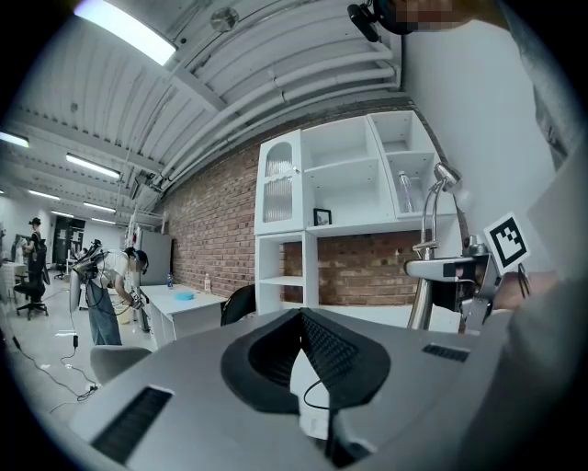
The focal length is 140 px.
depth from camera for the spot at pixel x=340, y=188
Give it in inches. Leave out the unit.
32.7

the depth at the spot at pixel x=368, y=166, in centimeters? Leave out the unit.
61.4

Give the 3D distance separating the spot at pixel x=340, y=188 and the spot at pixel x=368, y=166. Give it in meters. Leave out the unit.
0.238

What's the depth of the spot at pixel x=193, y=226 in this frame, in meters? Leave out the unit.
1.565

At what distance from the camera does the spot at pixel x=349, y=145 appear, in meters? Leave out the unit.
0.799

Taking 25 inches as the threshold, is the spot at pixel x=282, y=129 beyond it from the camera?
yes

